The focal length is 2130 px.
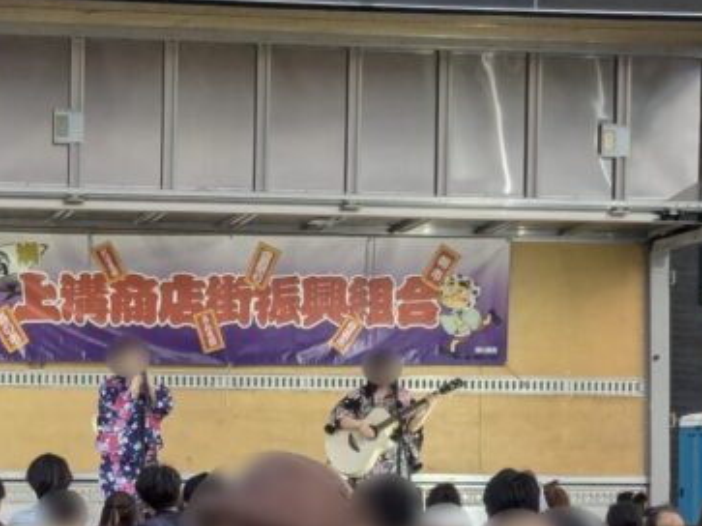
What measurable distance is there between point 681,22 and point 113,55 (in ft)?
15.5

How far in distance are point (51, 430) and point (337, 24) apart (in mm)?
4183

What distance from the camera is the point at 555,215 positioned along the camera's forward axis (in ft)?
60.0

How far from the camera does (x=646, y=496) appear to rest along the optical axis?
62.6ft

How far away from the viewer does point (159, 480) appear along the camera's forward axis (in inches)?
451

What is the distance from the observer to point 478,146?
18264 mm

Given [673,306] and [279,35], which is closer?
[279,35]

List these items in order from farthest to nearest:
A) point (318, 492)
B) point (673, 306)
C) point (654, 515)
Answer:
1. point (673, 306)
2. point (654, 515)
3. point (318, 492)

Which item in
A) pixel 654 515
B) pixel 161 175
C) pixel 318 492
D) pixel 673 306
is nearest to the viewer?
pixel 318 492

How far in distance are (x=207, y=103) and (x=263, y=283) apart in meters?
1.81

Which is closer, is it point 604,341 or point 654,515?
point 654,515

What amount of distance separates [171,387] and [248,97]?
2.58m

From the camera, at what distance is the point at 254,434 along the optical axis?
61.0ft

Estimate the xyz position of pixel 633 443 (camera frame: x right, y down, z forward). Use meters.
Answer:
(2.55, 1.63, 19.32)

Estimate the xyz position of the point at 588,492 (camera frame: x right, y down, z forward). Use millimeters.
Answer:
(2134, 2057, 19150)

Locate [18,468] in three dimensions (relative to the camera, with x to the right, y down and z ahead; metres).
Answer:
(-2.82, 1.74, 17.92)

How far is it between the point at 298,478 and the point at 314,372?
15.1 meters

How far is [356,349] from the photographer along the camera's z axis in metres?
18.8

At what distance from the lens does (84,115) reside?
57.2ft

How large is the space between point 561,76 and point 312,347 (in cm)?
318

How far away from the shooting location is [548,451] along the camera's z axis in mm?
19076

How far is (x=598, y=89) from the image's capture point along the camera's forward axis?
18411 mm
